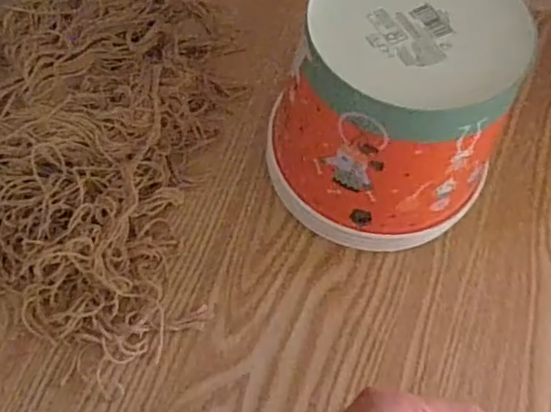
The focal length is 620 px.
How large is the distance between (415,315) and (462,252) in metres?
0.060

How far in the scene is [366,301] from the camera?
452mm

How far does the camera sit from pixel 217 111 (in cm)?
50.4

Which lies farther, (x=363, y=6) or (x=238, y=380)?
(x=238, y=380)

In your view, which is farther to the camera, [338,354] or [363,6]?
[338,354]

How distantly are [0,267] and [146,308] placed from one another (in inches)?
4.28

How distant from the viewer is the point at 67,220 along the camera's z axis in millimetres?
424

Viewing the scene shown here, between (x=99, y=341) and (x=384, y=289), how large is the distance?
0.201 meters

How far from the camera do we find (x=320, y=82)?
358 mm

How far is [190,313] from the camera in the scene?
0.436 meters

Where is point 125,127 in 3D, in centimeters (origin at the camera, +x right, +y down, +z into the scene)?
(-11.5, -6.0, 45.8)

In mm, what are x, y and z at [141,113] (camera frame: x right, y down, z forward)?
(-103, -71, 462)

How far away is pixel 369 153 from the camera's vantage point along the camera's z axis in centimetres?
37.5

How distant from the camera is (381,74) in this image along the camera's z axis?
1.158 ft

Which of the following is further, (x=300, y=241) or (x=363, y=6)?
(x=300, y=241)

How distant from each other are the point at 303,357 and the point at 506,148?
23.3cm

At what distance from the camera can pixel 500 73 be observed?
14.14 inches

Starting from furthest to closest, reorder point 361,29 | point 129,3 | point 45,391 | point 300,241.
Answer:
point 129,3 → point 300,241 → point 45,391 → point 361,29

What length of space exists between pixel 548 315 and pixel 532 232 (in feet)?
0.199

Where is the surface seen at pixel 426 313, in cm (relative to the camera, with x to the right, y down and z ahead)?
(10.2, 7.2, 45.2)

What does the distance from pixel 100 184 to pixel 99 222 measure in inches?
1.26

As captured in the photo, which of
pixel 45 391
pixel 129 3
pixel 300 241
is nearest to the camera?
pixel 45 391

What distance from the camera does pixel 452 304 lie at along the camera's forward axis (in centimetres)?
45.6
